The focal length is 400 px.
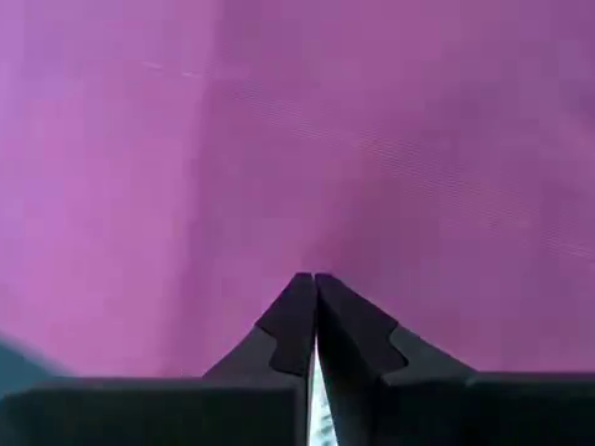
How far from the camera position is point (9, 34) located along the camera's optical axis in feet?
0.460

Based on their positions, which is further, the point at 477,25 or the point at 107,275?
the point at 107,275

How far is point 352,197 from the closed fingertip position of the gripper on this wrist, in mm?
28

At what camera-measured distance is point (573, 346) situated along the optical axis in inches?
4.03

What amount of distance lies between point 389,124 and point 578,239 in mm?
53

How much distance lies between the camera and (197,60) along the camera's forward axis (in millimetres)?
120

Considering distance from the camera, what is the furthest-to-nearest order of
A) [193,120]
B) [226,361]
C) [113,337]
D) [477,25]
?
[113,337], [193,120], [477,25], [226,361]

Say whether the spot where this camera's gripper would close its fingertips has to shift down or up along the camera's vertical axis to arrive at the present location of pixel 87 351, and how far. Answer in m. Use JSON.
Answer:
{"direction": "down", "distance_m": 0.033}

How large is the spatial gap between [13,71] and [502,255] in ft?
0.571

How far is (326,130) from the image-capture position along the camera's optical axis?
4.38 inches

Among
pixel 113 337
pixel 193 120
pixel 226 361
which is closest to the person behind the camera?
pixel 226 361

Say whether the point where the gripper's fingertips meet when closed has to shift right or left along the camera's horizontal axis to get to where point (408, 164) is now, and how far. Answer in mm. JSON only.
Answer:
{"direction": "right", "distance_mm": 23}

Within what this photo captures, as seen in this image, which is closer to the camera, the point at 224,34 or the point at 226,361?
the point at 226,361

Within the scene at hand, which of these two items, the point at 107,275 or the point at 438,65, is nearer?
the point at 438,65

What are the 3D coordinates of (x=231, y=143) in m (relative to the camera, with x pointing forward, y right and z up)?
(0.121, -0.020, 0.024)

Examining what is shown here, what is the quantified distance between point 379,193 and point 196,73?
66 mm

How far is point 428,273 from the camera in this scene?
11.0 cm

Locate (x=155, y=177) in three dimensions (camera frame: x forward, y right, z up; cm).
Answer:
(13.1, -4.7, 1.5)

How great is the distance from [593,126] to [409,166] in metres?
0.041

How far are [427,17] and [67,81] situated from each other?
4.63 inches

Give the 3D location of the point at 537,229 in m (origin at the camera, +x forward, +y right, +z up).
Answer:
(0.100, 0.059, -0.002)

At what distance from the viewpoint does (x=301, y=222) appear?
0.118 meters

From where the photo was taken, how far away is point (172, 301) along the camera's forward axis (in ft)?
0.453

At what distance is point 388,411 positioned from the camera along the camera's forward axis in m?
0.057

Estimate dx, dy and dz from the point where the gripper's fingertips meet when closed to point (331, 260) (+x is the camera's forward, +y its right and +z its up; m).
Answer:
(0.008, 0.004, 0.008)

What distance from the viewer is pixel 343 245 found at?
0.115 metres
